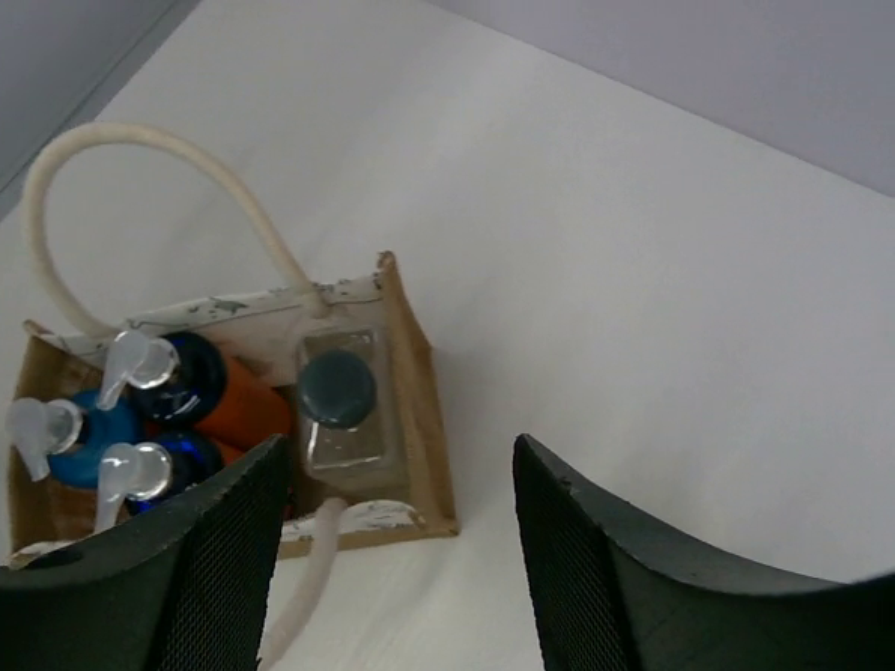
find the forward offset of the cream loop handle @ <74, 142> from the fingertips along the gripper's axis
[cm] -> 15.9 centimetres.
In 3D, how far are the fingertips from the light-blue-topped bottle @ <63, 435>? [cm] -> It measures 22.1 centimetres.
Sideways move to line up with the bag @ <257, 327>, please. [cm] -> It comes to 8.8 centimetres to the left.
